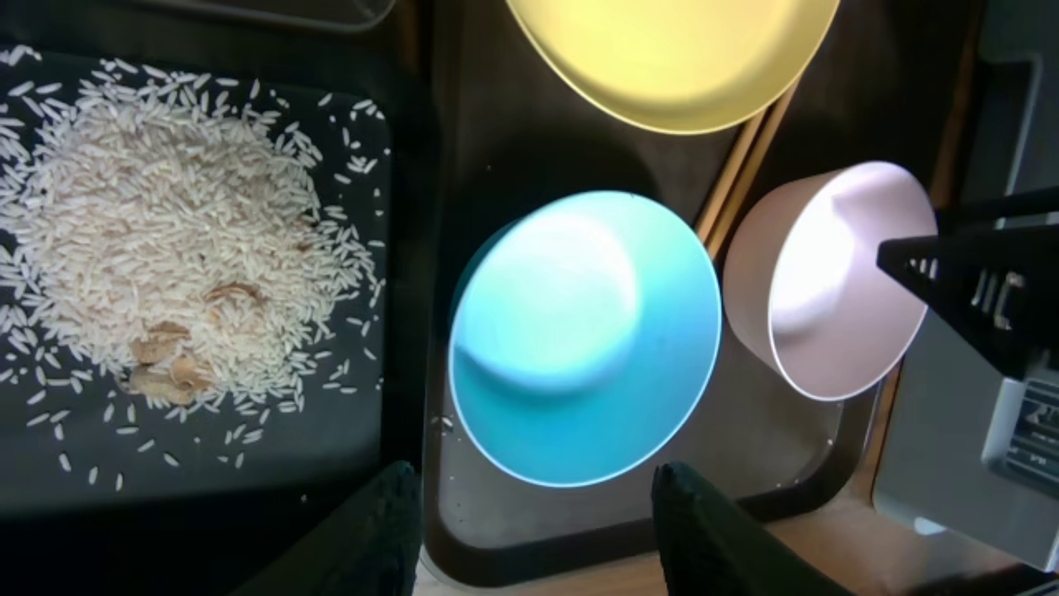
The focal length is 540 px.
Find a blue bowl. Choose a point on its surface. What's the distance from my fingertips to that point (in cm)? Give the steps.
Where the fingertips would meet: at (528, 490), depth ≈ 9.5 cm
Blue bowl: at (586, 338), depth ≈ 25.8 cm
Forward = object depth − fingertip depth = 25.8 − 9.5 = 16.3 cm
Right of the fingertips ≈ 2.6 cm
Down from the fingertips ≈ -1.5 cm
Straight-line distance = √(forward² + right² + down²) = √(16.3² + 2.6² + (-1.5)²) = 16.6 cm
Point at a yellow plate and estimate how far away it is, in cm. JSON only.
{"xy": [682, 65], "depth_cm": 24.6}
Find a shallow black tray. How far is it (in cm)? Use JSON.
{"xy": [167, 545], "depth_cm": 20.1}
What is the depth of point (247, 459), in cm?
21.3
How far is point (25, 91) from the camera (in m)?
0.162
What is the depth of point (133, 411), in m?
0.192
